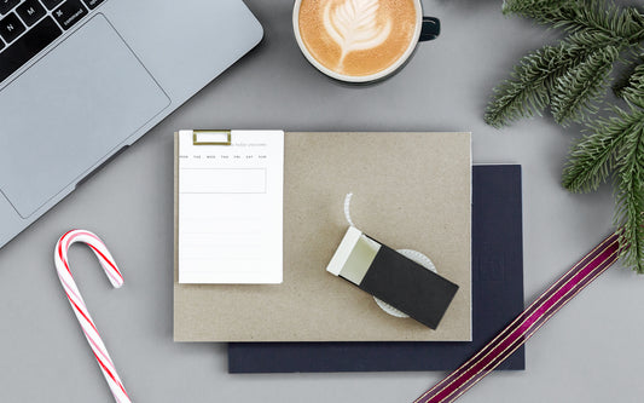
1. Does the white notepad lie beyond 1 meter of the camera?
No
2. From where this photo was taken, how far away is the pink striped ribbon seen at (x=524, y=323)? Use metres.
0.547 meters
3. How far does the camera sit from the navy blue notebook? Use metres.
0.547 meters
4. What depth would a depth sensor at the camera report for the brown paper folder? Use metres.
0.542 meters
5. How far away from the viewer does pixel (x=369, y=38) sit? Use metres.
0.489 meters
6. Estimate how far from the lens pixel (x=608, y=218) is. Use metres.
0.556 meters
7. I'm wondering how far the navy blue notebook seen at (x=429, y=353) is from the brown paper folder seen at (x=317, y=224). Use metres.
0.123 meters
